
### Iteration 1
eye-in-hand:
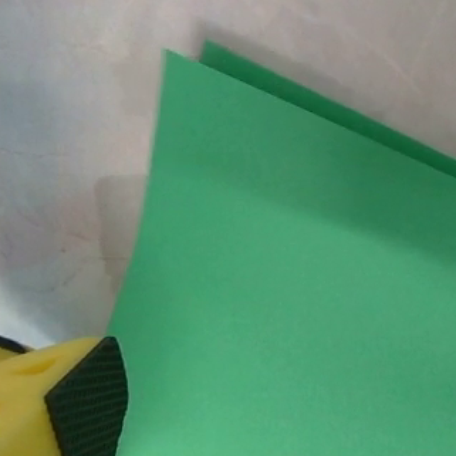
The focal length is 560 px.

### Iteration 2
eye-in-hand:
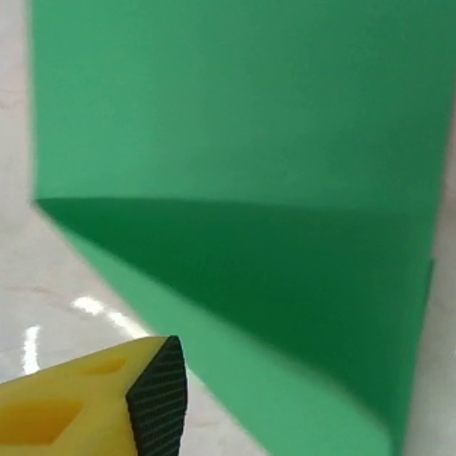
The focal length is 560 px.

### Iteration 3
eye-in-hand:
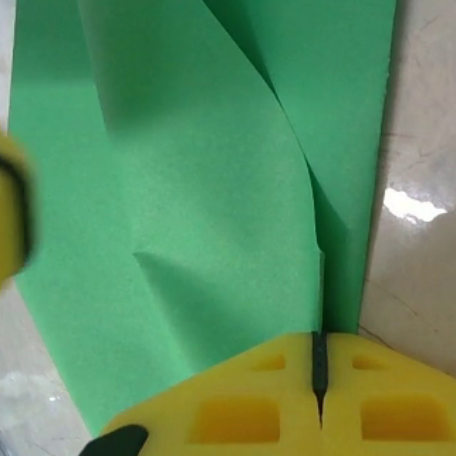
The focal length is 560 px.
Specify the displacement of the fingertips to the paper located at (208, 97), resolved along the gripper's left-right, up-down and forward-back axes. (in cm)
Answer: 1.9 cm to the left, 4.0 cm up, 2.0 cm forward
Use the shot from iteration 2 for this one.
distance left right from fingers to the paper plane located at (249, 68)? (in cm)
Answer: 1.8 cm to the left
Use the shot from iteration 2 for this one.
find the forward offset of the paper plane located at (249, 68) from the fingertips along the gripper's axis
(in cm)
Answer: roughly 7.1 cm
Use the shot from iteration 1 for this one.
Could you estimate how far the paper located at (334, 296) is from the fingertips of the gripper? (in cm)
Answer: roughly 3.0 cm
